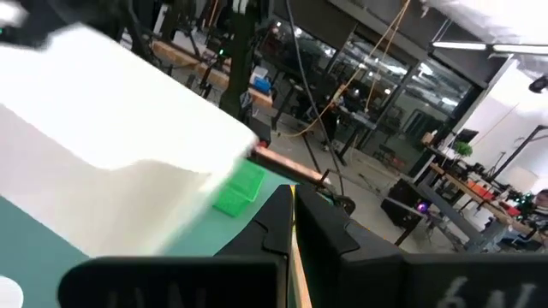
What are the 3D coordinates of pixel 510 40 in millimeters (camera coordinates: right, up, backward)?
(2760, 1317, -3206)

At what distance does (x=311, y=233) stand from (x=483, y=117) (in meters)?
4.663

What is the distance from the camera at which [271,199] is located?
0.298 ft

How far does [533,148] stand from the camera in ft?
10.853

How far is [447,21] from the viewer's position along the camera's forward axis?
3.681 metres

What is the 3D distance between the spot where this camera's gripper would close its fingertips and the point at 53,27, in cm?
28.5

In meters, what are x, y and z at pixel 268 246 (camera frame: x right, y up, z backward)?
(-0.001, -0.020, -0.061)

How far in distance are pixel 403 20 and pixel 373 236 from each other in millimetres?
4451

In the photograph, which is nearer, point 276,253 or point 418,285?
point 418,285

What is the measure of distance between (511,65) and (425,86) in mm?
1016

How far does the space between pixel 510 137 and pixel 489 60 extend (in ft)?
3.540

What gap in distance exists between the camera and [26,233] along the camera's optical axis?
14.34 inches

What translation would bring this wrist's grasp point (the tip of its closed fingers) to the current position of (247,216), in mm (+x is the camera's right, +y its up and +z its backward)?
(-69, -123, -534)

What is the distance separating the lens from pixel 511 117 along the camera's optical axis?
3.636 m

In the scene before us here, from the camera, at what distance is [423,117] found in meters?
4.069

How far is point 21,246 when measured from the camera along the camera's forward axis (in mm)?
347

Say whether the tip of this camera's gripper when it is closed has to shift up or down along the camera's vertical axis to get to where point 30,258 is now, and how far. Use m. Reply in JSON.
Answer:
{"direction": "down", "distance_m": 0.110}

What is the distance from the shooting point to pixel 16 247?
34.4cm

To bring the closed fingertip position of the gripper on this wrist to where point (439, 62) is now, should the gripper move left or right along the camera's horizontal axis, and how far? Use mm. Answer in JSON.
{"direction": "right", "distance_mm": 2343}

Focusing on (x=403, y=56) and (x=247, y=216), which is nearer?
(x=247, y=216)

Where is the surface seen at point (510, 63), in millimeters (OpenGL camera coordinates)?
(3099, 1177, -3597)

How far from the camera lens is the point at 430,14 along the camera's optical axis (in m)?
3.713

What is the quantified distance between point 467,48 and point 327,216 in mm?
4653

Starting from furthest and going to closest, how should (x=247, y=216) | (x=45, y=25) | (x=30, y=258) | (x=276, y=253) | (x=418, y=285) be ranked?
(x=247, y=216) > (x=30, y=258) > (x=45, y=25) > (x=276, y=253) > (x=418, y=285)

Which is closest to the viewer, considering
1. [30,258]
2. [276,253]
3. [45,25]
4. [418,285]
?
[418,285]

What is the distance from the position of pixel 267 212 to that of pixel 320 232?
1.6 cm
